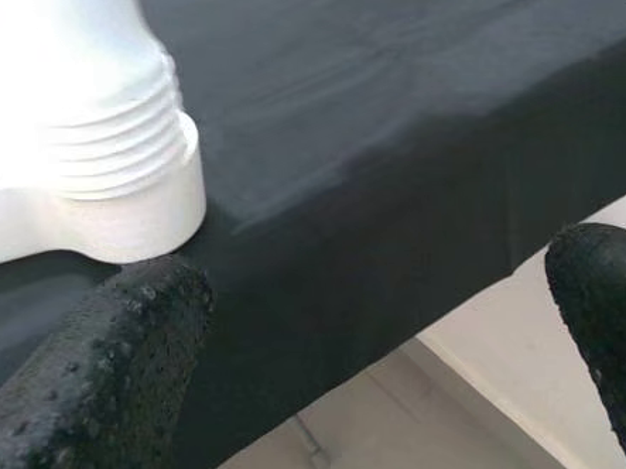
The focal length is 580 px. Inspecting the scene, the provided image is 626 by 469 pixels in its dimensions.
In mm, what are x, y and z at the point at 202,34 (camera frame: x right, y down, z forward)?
(-65, -118, 339)

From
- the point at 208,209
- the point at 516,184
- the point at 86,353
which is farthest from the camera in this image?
the point at 516,184

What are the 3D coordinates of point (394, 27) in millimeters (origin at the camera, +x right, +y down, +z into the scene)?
(49, -124, 339)

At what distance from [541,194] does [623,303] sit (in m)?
0.264

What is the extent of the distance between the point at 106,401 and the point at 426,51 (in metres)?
0.292

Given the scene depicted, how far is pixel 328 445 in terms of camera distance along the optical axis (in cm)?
83.2

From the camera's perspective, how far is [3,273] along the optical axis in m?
0.223

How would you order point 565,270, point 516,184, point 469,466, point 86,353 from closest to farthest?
1. point 86,353
2. point 565,270
3. point 516,184
4. point 469,466

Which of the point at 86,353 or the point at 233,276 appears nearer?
the point at 86,353

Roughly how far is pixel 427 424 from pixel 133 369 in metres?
0.835

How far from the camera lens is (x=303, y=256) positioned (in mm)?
247

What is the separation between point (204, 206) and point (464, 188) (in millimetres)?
130

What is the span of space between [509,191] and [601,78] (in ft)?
0.306

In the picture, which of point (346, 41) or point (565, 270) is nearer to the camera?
point (565, 270)

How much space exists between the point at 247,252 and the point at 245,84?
10.5 centimetres

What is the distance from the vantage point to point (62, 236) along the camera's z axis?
227 millimetres

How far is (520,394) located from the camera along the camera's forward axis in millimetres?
758

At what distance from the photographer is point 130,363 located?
71 millimetres

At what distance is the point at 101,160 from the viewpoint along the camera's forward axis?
0.642 ft

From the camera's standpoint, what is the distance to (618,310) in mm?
78

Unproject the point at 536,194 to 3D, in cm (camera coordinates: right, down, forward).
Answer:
(12.8, -2.3, 32.0)

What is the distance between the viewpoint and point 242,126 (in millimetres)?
269

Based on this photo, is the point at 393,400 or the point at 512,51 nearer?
the point at 512,51
